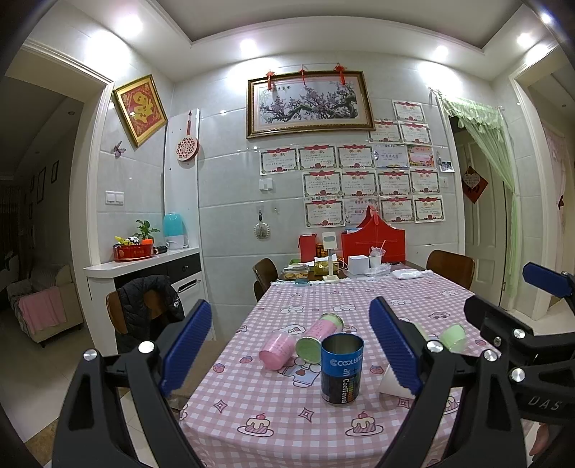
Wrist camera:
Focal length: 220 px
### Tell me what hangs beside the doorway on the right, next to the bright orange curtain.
The curtain there is pale green, not orange.

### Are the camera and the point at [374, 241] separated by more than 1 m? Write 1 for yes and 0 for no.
1

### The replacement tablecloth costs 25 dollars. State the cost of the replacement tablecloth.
25 dollars

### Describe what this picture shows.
A black and blue gripper reaches toward cups on a cloth-covered dining table, in a tiled room with certificates and a framed picture of a blossoming tree on the wall.

